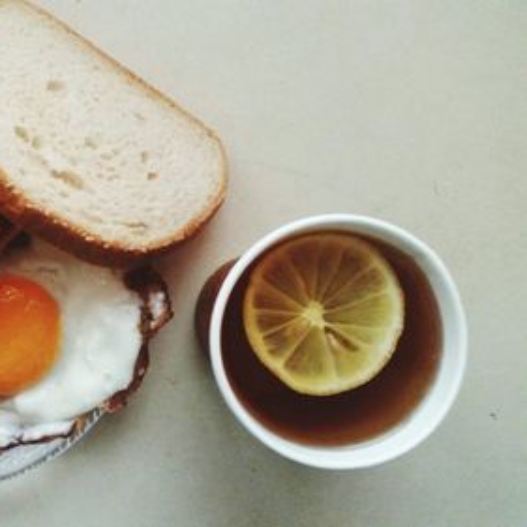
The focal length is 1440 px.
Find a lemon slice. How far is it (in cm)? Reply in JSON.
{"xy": [323, 312], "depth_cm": 53.0}
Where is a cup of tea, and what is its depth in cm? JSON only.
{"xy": [364, 404], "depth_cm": 54.1}
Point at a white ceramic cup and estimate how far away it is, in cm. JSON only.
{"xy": [443, 372], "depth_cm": 52.0}
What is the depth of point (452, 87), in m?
0.600
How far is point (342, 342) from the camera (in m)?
0.525
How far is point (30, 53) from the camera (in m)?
0.564
